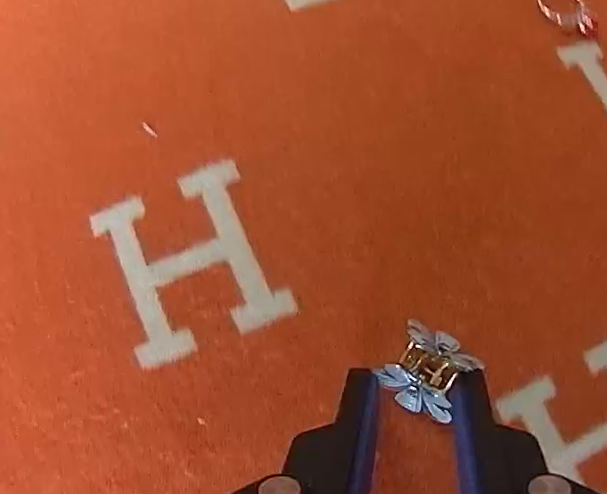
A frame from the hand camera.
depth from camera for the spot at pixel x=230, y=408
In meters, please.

0.140

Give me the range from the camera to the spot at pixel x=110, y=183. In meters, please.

0.157

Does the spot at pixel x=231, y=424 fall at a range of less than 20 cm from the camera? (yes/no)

yes

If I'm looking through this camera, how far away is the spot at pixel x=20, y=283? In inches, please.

6.0

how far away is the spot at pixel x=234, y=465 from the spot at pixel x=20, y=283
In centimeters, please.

8.4

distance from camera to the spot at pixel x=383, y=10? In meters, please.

0.164

